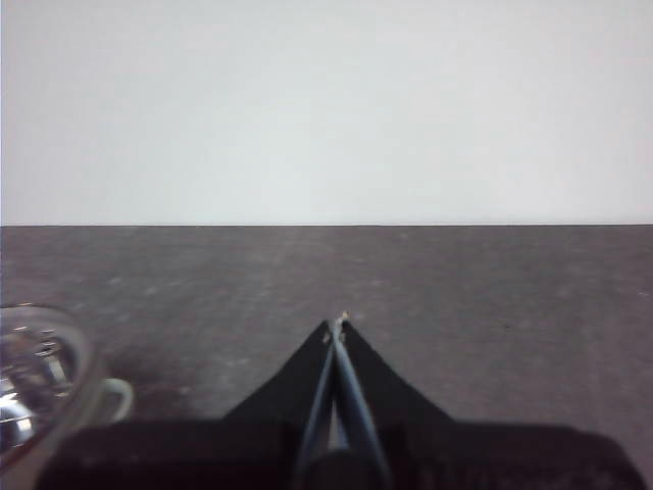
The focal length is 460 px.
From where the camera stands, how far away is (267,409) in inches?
3.20

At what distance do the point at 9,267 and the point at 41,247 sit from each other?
7.2 centimetres

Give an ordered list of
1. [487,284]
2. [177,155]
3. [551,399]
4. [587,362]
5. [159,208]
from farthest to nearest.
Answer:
[159,208] > [177,155] > [487,284] > [587,362] > [551,399]

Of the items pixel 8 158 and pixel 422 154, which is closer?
pixel 422 154

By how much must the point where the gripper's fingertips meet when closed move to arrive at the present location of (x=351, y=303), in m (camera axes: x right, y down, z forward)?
(0.023, 0.058, 0.504)

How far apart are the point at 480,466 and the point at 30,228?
1.098 metres

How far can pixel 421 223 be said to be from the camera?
83.7 centimetres

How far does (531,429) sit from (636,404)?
50.2 centimetres

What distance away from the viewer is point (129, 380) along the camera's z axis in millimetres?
537

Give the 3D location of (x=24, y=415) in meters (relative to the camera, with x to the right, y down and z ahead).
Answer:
(-0.298, 0.166, 0.442)

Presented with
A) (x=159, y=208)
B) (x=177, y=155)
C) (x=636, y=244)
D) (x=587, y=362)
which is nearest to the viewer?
(x=587, y=362)

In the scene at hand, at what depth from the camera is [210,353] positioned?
568 millimetres

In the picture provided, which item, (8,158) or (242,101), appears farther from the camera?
(8,158)

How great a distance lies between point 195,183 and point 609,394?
2.361ft

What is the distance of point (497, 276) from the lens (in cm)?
66.8

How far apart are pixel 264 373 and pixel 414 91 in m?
0.486

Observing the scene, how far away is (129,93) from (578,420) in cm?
81.2

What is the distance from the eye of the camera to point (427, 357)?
536mm

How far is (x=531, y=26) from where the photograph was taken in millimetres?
666

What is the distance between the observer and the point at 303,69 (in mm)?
741

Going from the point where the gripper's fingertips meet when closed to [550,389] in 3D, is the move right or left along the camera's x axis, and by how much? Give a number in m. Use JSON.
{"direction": "right", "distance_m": 0.225}

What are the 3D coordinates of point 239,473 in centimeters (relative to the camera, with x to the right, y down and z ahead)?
(-1.1, 2.6, 5.3)

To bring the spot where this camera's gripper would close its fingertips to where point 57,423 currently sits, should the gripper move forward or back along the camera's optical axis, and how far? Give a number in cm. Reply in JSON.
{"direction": "forward", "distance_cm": 19.1}

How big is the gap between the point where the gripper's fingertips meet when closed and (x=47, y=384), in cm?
41.9

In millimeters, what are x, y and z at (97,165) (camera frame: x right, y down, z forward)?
(-447, -147, 873)

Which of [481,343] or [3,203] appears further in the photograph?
[3,203]

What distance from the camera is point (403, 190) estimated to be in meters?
0.813
